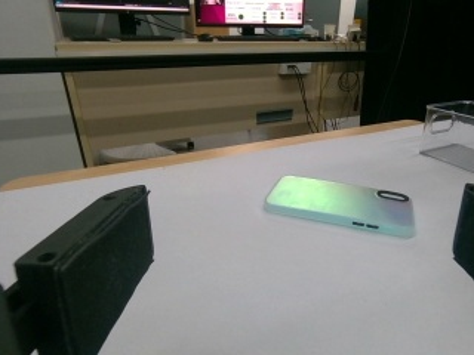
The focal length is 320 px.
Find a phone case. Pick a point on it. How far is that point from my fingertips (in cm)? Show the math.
Where the fingertips would meet: at (294, 198), depth ~ 11.4 cm
Phone case: at (362, 207), depth ~ 32.2 cm
Forward = object depth - fingertip depth = 32.2 - 11.4 = 20.8 cm
Right of the fingertips ~ 8.5 cm
Down from the fingertips ~ 2.3 cm
Total distance = sqrt(forward**2 + right**2 + down**2) = sqrt(20.8**2 + 8.5**2 + 2.3**2) = 22.6 cm
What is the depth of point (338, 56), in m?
1.382
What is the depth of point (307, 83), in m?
1.689
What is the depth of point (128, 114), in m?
1.369
